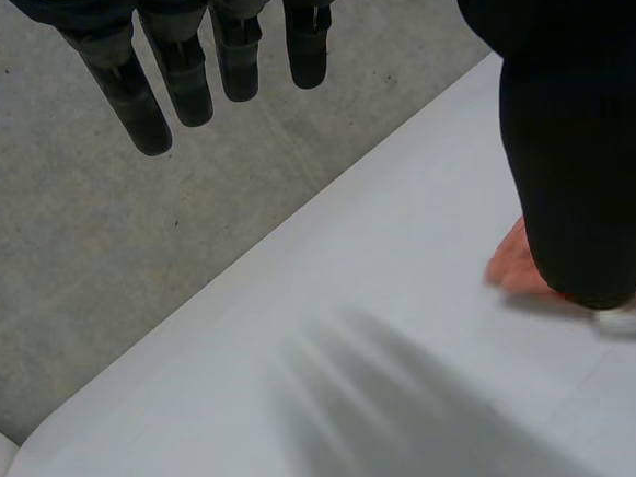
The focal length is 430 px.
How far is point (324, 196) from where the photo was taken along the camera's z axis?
66.1 cm

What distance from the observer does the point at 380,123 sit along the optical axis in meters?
0.735

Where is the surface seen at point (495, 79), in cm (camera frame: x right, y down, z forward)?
(25.9, -23.3, 62.6)

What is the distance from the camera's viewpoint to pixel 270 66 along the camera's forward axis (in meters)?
0.655

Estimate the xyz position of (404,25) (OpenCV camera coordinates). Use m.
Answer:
(0.146, -0.360, 0.727)

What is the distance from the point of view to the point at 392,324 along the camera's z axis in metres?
0.290

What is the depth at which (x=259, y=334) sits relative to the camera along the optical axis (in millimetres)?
392

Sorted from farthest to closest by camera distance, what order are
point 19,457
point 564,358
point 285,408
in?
point 19,457 > point 285,408 > point 564,358

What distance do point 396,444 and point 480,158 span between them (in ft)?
0.999

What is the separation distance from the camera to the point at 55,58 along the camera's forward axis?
55.4 centimetres

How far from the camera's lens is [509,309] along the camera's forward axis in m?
0.240

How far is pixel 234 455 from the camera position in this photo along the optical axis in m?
0.273

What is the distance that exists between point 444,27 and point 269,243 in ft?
1.625

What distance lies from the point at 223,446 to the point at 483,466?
178 millimetres

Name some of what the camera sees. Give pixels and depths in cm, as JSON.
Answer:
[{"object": "orange towel", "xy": [510, 265], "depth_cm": 25.9}]

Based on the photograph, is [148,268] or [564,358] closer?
[564,358]

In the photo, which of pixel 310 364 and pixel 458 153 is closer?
pixel 310 364

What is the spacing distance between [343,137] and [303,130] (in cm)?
6.9
